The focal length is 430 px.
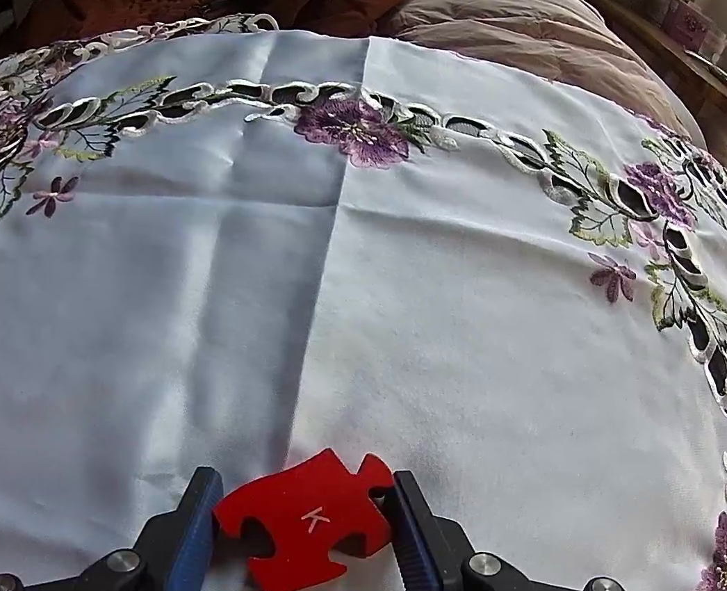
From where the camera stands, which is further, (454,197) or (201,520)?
(454,197)

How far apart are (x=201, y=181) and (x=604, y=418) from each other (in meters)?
0.193

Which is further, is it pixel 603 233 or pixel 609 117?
pixel 609 117

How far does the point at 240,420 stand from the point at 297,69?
22.2cm

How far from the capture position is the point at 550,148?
23.5 cm

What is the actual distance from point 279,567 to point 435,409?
6.9 cm

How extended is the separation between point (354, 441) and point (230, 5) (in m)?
0.538

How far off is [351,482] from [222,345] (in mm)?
62

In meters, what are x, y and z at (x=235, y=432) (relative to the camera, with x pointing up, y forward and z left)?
(-0.040, 0.119, 0.038)

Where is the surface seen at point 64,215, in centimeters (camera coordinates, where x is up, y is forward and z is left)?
(4.3, 15.7, 13.2)

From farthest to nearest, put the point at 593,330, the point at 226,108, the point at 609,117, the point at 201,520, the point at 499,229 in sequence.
the point at 609,117 → the point at 226,108 → the point at 499,229 → the point at 593,330 → the point at 201,520

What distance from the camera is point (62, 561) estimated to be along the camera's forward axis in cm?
8.4

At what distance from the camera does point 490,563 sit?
73mm

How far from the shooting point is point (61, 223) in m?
0.154

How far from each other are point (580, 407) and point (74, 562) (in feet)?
0.592

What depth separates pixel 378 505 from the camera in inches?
4.26

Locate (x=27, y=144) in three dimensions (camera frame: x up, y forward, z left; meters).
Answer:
(0.104, 0.188, 0.194)

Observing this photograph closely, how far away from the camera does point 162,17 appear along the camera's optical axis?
0.405m

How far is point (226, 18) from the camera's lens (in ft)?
1.011

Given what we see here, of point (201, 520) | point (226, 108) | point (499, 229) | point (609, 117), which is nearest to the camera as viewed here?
point (201, 520)

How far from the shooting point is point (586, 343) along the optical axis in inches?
6.30

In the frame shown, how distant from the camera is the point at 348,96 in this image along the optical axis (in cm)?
23.0

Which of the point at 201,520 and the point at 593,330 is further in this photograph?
the point at 593,330
